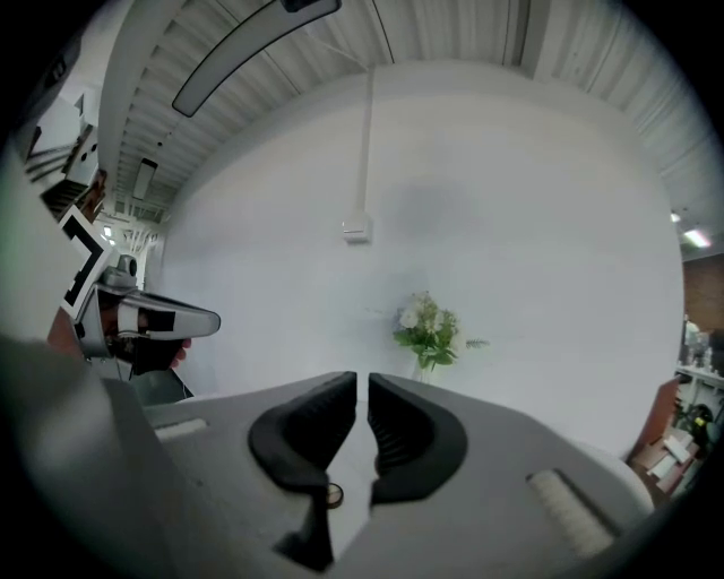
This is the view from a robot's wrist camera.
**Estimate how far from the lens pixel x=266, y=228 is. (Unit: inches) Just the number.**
28.1

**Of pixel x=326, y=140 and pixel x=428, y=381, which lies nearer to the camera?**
pixel x=428, y=381

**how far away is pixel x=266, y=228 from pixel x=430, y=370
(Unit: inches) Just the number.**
33.7

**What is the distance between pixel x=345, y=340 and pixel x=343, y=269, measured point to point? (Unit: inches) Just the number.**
9.4

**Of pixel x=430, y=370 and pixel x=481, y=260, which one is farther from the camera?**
pixel x=481, y=260

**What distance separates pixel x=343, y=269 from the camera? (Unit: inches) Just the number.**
22.4

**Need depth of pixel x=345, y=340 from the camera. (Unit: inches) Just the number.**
21.7

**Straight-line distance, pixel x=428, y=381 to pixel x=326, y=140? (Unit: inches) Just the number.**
40.3

